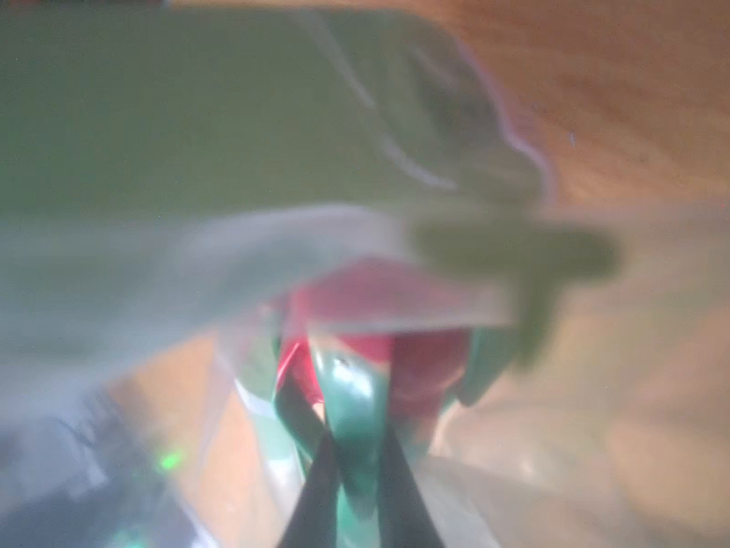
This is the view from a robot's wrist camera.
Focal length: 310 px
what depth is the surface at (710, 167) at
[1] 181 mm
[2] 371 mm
[1]

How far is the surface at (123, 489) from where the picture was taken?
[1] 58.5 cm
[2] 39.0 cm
[2]

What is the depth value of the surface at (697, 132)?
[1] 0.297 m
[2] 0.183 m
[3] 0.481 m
[2]

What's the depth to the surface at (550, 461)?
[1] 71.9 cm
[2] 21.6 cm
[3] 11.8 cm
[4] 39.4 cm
[2]

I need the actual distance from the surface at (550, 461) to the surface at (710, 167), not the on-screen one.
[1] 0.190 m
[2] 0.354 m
[1]

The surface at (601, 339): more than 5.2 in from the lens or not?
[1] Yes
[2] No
[1]

